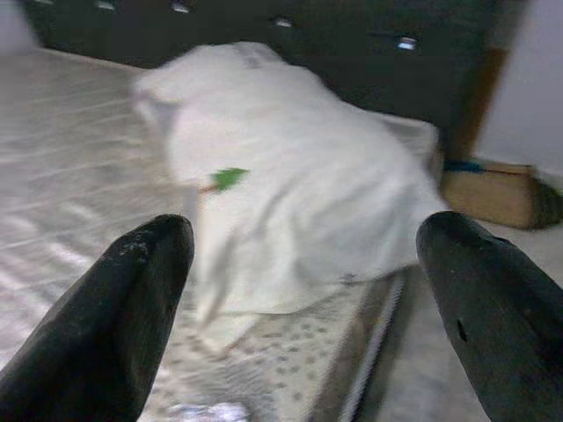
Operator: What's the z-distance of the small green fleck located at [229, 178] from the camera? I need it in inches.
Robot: 17.3 in.
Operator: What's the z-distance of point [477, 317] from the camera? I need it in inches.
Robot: 2.8 in.
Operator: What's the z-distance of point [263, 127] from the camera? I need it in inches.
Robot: 18.9 in.
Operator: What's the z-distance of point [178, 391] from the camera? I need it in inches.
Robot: 14.9 in.
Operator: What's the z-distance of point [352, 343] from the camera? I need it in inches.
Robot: 16.6 in.
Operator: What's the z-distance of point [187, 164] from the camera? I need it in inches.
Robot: 19.4 in.
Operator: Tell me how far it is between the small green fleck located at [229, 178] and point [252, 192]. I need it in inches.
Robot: 1.5 in.
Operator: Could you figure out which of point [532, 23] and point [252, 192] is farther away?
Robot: Point [532, 23].
